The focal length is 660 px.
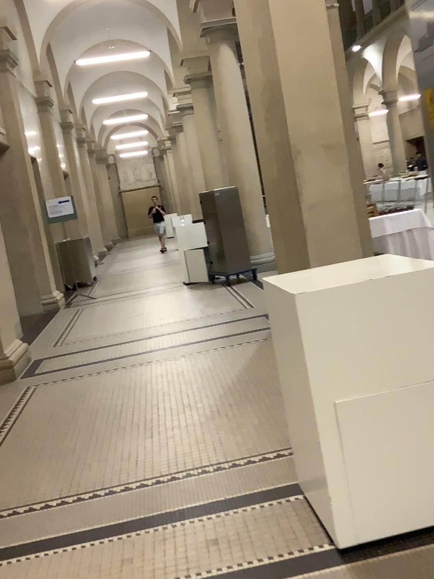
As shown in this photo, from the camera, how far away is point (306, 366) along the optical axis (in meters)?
2.46

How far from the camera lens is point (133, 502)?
323cm

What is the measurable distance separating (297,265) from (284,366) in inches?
24.7

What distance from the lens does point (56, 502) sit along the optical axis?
11.1 ft

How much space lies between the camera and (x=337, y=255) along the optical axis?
316 centimetres

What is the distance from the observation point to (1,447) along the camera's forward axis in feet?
14.4

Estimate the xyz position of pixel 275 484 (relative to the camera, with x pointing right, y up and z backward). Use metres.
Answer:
(0.28, -0.91, -3.16)

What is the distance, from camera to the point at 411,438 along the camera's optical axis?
250 centimetres

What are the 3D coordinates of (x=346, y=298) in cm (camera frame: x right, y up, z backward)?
(47, -3, -241)

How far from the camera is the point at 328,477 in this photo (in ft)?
8.17

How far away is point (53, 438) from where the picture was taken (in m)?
4.37

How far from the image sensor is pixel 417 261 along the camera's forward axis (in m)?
2.50

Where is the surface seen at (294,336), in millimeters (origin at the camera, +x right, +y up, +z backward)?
(295, -177, -2526)

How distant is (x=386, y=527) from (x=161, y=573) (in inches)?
34.5
